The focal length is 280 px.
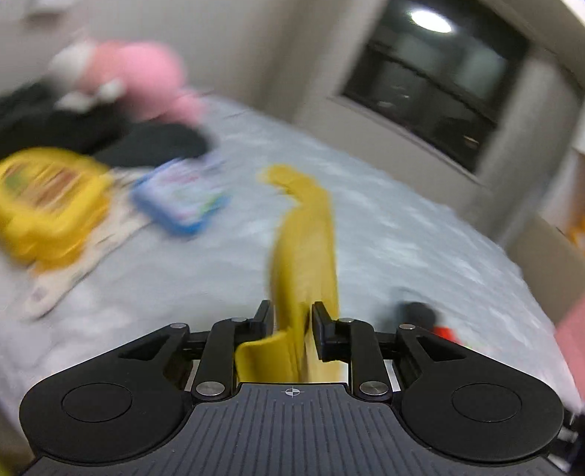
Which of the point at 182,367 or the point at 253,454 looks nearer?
the point at 253,454

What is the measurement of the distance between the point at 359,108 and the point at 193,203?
78.86 inches

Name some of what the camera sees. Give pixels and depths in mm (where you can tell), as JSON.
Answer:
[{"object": "blue-rimmed case", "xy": [180, 203], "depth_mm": 360}, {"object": "pale patterned bedspread", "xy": [403, 233], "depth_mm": 739}, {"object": "pink plush toy", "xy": [143, 77], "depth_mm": 532}, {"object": "yellow box", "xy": [46, 203]}, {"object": "yellow plastic lid", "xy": [306, 248]}]

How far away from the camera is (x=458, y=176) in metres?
2.007

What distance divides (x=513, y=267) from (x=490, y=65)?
1793mm

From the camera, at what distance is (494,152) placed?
1.828 m

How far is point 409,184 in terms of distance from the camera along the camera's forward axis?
2130 millimetres

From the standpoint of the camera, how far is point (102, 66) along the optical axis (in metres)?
0.439

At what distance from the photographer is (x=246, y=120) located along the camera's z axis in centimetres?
106.6

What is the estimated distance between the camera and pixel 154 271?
296 millimetres

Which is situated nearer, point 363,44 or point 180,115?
point 180,115

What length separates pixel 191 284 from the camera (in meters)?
0.307

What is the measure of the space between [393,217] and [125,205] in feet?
2.360

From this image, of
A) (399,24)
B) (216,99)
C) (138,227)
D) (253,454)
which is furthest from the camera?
(399,24)

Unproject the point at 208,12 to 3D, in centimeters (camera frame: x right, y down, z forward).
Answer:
(-36.4, -97.9, 86.7)

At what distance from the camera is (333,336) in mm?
103

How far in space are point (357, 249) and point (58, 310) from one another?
50.5 centimetres

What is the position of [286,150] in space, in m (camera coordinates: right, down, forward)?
(-0.020, -0.299, 0.919)
